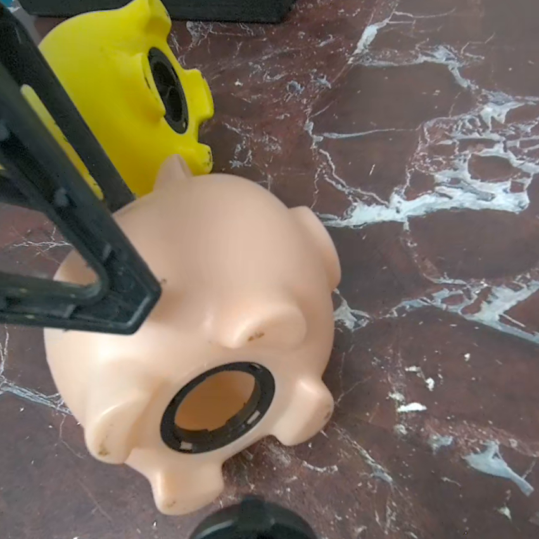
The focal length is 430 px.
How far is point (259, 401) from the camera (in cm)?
16.2
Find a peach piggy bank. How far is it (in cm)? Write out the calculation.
Pixel: (179, 393)
Endpoints: (132, 467), (287, 206)
Span in the image = sqrt((287 - 132)^2 + (467 - 206)^2) = 304 px
Actual span: about 10.3 cm
Depth = focal length * actual span / span in the image = 430 * 10.3 / 304 = 14.6 cm
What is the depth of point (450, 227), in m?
0.235
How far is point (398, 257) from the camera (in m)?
0.235
